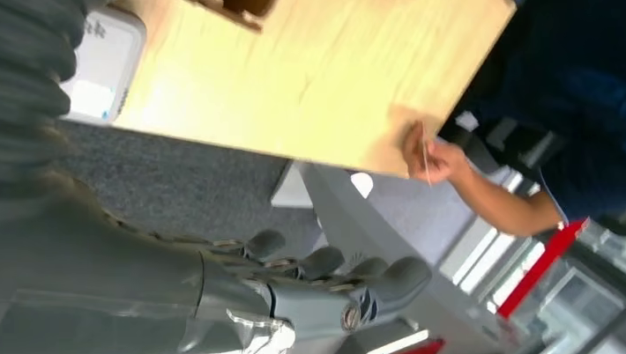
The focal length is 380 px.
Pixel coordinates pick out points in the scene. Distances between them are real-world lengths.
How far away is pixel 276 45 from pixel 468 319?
93.8 cm

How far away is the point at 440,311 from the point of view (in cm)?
104.3

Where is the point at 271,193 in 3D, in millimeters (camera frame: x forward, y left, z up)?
(1509, 168, -64)

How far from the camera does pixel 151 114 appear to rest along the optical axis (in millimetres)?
327

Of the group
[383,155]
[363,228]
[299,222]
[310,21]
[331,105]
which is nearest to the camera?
[310,21]

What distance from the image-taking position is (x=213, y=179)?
1.310m

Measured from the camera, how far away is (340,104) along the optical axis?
0.447m

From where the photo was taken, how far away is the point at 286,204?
1557 mm

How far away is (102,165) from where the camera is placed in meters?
1.073

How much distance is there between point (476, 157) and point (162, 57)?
2.703 ft

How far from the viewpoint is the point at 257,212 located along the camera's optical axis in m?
1.523

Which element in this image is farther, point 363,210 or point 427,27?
point 363,210

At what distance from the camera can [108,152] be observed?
3.473 feet

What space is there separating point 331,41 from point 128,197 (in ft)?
3.314

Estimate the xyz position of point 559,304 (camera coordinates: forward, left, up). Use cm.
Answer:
(275.4, -176.4, -91.3)

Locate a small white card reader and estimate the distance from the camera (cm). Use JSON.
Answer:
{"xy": [102, 65], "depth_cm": 25.5}

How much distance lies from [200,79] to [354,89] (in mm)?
187

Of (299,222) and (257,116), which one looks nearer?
(257,116)
